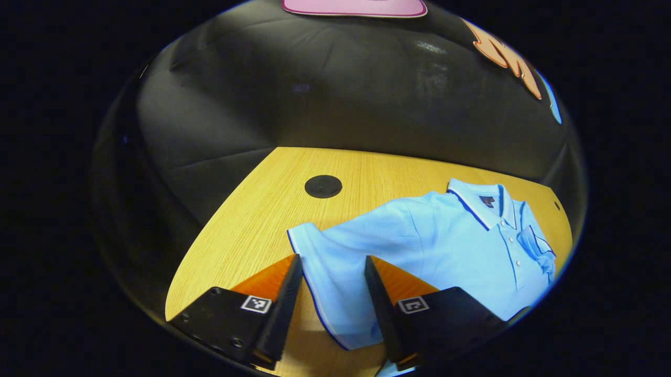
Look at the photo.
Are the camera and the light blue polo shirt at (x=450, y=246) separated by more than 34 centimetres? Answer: no
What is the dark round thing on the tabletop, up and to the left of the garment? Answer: It looks like a flat black disc, perhaps a cable hole cover, set in the tabletop.
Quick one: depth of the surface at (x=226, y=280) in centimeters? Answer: 11.4 centimetres
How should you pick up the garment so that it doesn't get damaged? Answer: Pinch the fabric gently and lift slowly so it doesn't stretch or snag.
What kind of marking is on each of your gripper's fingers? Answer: A square black-and-white marker
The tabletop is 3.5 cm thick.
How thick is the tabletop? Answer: 3.5 cm
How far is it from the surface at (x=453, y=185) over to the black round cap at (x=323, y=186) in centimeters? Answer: 21.9 centimetres
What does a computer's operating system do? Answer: It manages the computer's hardware and lets other programs run on it.
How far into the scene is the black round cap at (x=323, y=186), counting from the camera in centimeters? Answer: 23.5 centimetres
